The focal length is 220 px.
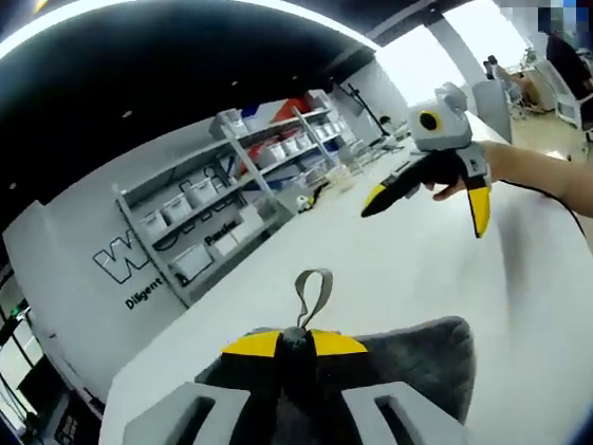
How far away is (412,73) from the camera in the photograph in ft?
13.183

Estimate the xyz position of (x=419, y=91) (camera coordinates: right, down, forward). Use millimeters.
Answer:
(2993, -3236, 4184)

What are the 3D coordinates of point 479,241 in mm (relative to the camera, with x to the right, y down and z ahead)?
(256, 23, 235)

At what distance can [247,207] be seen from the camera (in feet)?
8.950

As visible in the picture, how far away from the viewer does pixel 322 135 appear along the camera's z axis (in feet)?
13.082

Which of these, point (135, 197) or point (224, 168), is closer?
point (135, 197)

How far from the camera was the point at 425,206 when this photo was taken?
43.3cm

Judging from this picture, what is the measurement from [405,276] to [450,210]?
0.586ft

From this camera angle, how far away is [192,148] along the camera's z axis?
2.906 meters

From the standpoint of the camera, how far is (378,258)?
382mm

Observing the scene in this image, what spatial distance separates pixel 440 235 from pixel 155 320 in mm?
2698

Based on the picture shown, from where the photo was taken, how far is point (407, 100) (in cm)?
453.0

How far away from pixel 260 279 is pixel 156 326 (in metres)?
2.184

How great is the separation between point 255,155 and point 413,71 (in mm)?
4402

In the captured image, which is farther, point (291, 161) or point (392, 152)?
point (291, 161)

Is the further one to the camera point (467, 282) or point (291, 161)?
point (291, 161)

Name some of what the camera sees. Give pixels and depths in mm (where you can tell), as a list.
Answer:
- towel (421, 366)
- table (427, 281): 251 mm

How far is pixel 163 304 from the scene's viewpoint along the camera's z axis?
6.895 feet
